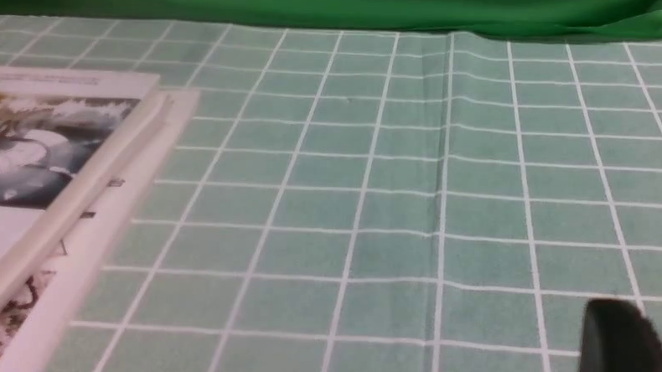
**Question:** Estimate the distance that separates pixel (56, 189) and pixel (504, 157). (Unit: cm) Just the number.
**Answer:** 22.1

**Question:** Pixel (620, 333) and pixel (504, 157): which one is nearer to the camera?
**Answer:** pixel (620, 333)

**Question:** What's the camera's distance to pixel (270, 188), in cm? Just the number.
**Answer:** 38.4

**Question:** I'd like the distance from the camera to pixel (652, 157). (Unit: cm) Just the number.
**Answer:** 40.2

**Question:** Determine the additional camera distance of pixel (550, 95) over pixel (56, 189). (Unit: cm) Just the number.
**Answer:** 10.8

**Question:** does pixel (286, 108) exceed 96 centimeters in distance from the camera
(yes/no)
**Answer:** no

